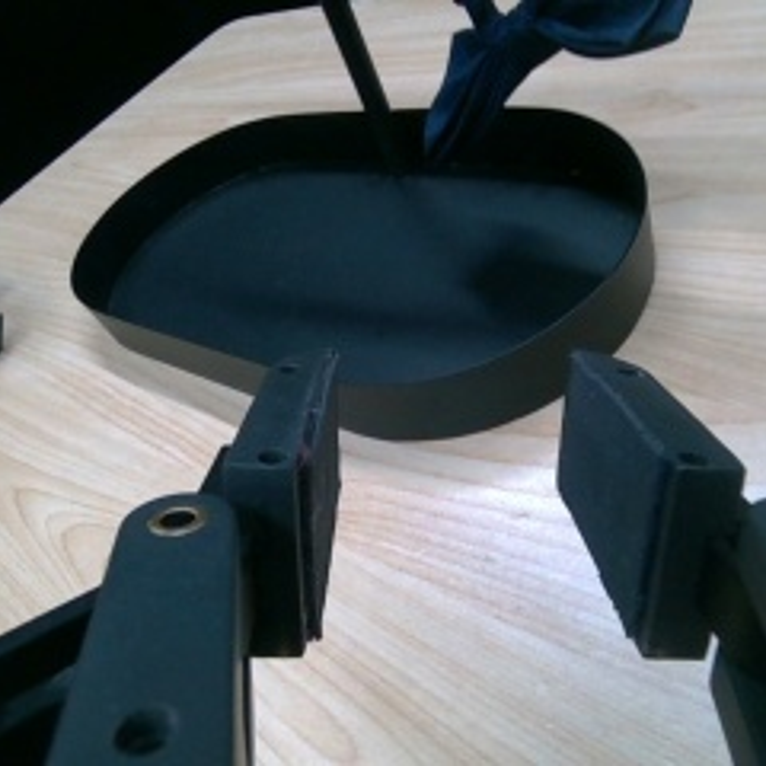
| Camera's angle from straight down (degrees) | 48 degrees |
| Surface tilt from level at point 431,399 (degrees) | 87 degrees |
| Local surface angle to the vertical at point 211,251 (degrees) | 89 degrees |
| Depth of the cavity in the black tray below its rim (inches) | 1.1 inches |
